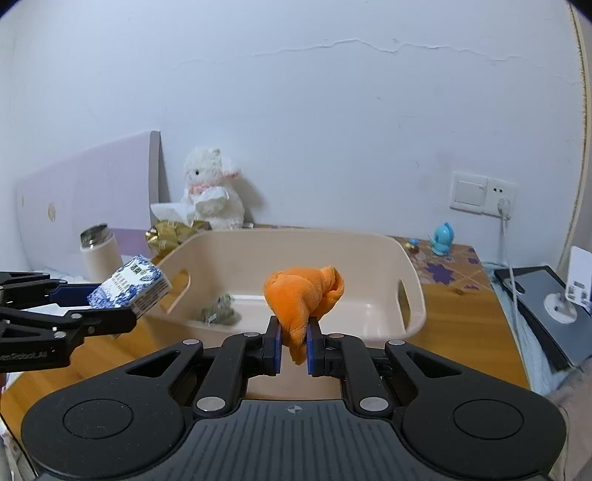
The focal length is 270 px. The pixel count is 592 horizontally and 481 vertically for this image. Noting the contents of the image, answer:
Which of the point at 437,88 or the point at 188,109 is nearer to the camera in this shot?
the point at 437,88

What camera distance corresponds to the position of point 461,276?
18.58 inches

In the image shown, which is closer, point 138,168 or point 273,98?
point 273,98

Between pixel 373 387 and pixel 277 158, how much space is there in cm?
64.3

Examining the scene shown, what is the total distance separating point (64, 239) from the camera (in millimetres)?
947

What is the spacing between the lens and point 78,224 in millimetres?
864

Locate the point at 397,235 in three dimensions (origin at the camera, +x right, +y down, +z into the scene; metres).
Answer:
(0.253, -0.059, 0.641)

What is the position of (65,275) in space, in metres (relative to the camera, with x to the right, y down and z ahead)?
(-1.143, 0.082, 1.037)

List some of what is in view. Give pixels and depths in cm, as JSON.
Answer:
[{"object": "orange plush", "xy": [302, 300], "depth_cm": 13.5}]

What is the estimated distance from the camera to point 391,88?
0.484m

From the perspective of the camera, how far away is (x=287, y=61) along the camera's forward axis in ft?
1.690

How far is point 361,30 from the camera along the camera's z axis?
43.2 centimetres

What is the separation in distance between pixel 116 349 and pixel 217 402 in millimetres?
390

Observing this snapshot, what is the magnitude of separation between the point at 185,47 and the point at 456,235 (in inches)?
33.90

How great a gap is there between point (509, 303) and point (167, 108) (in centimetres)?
100.1

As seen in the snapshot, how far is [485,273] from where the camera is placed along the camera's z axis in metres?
0.473

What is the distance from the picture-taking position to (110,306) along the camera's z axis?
169mm

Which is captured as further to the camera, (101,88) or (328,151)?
(101,88)
